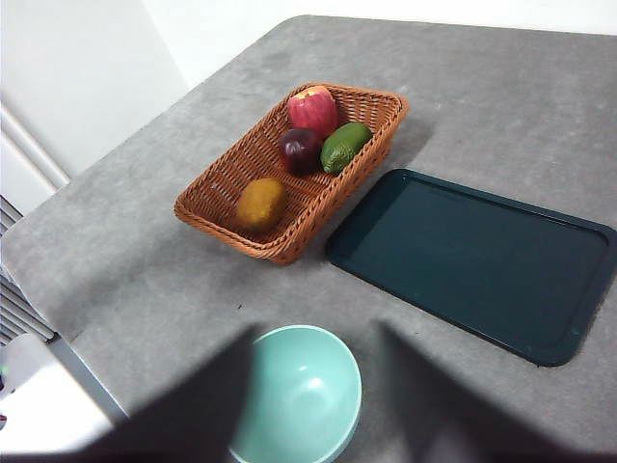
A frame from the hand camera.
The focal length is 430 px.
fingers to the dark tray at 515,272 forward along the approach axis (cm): 27.3
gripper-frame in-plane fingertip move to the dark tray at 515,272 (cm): right by 19.1 / down by 11.8
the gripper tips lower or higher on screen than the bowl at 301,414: higher
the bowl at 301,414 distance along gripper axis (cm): 19.4
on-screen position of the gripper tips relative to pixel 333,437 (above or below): above
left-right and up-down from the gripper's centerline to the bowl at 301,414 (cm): left by 1.4 / down by 21.6
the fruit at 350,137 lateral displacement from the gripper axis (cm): right by 4.3
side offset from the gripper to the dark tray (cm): right by 19.1
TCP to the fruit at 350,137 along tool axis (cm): 44.1
